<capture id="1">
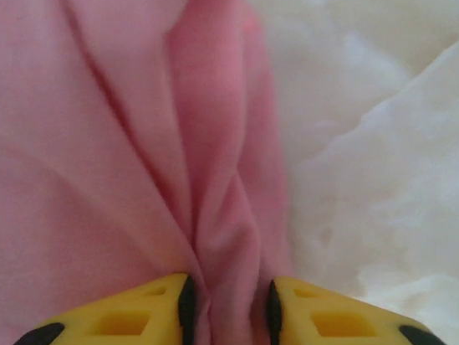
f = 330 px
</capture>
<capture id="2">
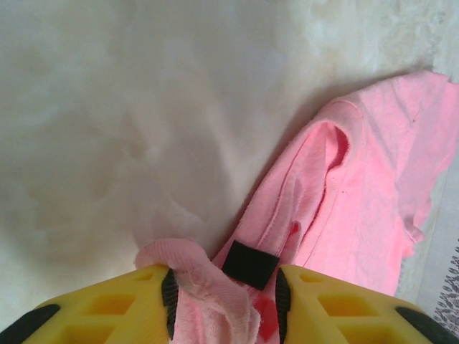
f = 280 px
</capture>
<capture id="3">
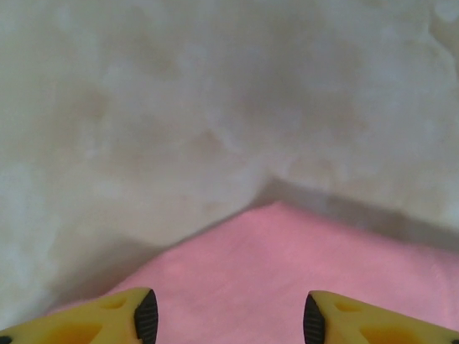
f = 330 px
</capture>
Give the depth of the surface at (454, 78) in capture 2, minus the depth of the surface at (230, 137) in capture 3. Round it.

14 centimetres.

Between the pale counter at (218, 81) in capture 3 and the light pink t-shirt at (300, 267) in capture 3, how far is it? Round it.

9 centimetres.

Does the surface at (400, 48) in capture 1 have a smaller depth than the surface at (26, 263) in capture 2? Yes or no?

No.

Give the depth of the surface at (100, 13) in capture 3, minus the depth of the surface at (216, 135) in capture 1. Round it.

3 centimetres.

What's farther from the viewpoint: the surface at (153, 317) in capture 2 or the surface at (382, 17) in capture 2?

The surface at (382, 17) in capture 2.

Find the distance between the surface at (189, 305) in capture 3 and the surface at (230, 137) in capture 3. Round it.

7 centimetres.

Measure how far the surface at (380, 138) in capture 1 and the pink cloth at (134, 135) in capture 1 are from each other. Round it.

8 centimetres.

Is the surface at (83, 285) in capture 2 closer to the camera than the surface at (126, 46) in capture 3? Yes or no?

Yes.

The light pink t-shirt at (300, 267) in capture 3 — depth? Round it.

15 centimetres.

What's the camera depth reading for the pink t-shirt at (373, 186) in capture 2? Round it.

22 centimetres.

